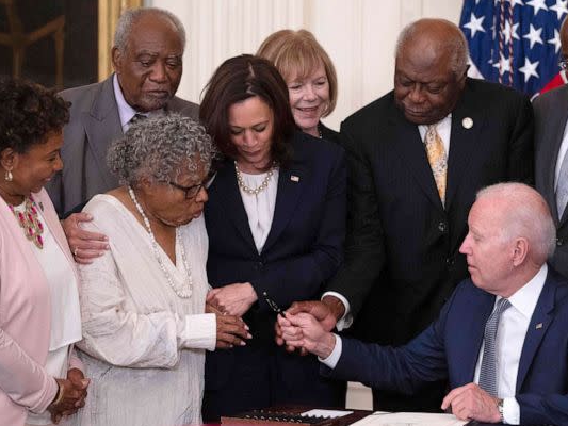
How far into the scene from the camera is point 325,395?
432 centimetres

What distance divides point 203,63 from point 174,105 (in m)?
2.27

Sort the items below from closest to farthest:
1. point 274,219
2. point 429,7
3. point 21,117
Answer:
point 21,117 → point 274,219 → point 429,7

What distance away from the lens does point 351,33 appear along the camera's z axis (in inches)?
267

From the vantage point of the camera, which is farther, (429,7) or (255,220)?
(429,7)

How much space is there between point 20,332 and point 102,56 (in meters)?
3.03

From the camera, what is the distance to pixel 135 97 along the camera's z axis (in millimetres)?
4564

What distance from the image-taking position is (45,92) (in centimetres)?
369

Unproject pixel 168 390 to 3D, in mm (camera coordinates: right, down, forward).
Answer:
(-399, 615, 4012)

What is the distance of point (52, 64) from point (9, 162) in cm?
265

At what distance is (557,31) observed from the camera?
6190 mm

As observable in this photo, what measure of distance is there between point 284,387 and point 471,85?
1.48 metres

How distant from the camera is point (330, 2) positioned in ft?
22.4

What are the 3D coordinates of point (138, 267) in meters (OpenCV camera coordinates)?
(-0.50, 0.19, 3.98)

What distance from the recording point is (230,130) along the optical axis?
13.6 feet

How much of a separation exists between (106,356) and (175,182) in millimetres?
631

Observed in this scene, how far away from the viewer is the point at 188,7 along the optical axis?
695 centimetres

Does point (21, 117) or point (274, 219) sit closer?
point (21, 117)

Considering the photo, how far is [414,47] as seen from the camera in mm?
4464

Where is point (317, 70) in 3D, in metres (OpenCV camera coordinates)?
(0.15, -0.63, 5.12)

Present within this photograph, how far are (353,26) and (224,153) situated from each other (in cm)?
278

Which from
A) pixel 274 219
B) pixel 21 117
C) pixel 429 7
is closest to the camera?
pixel 21 117
